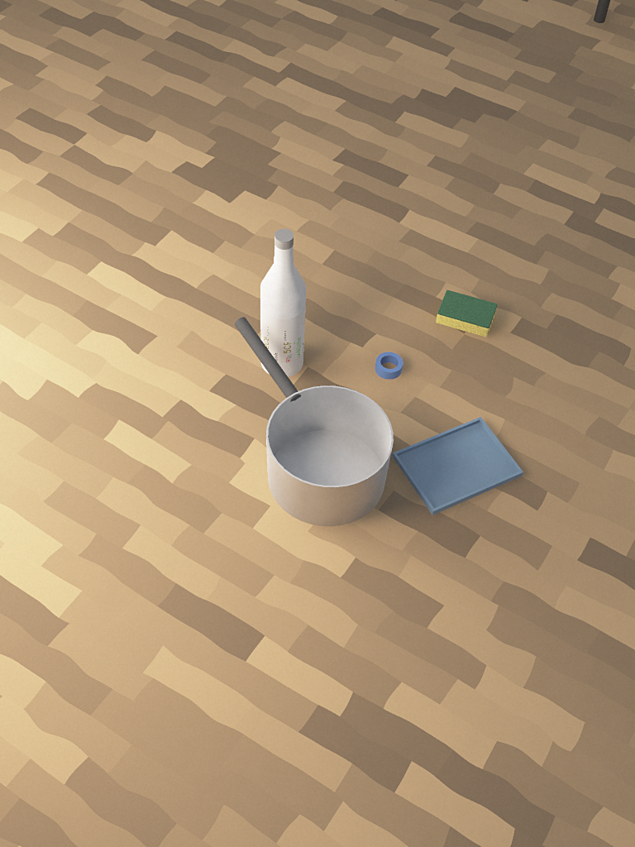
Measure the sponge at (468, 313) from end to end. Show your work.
Actual span ≈ 9.9 cm
Endpoints: (440, 305), (492, 320)
Apparent span = sqrt((492 - 440)^2 + (320 - 305)^2) = 54 px
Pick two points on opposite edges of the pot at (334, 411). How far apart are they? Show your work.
Actual span ≈ 17.9 cm
Endpoints: (267, 426), (375, 403)
Apparent span = sqrt((375 - 267)^2 + (426 - 403)^2) = 110 px
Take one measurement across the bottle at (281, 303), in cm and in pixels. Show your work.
Actual span ≈ 7.4 cm
Endpoints: (260, 303), (305, 303)
Apparent span = 305 - 260 = 45 px
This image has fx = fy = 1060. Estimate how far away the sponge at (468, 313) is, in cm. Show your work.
Distance = focal length * actual span / apparent span = 1060 * 9.9 / 54 = 194.3 cm
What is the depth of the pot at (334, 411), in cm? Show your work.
Distance = focal length * actual span / apparent span = 1060 * 17.9 / 110 = 172.5 cm
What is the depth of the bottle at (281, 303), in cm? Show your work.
Distance = focal length * actual span / apparent span = 1060 * 7.4 / 45 = 174.3 cm
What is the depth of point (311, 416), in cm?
176.8
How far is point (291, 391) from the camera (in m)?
1.71
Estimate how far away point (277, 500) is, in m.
1.71
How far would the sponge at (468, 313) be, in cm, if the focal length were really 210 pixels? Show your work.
Distance = focal length * actual span / apparent span = 210 * 9.9 / 54 = 38.5 cm
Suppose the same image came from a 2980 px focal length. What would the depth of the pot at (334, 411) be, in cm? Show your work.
Distance = focal length * actual span / apparent span = 2980 * 17.9 / 110 = 484.9 cm
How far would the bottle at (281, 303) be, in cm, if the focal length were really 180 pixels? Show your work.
Distance = focal length * actual span / apparent span = 180 * 7.4 / 45 = 29.6 cm
